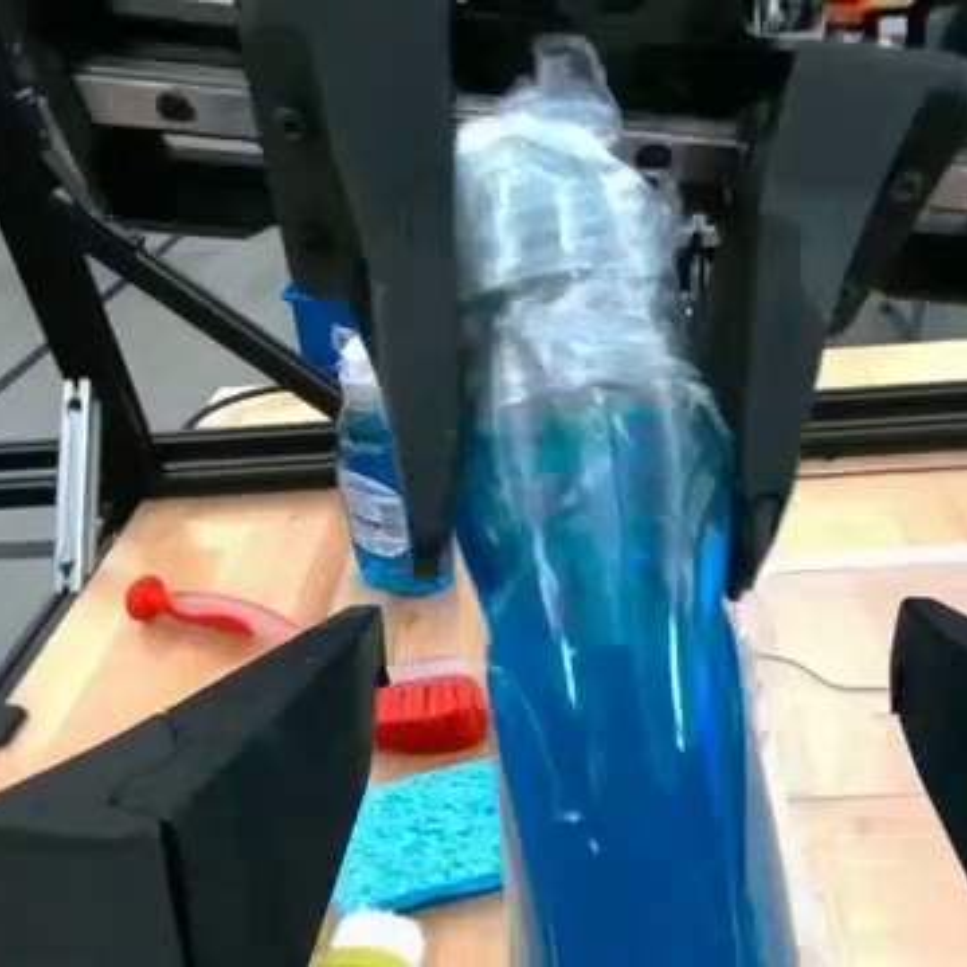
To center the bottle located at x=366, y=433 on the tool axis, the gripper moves 11.5cm to the left and 9.2cm down.
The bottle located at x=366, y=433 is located 41.1cm from the end effector's fingertips.
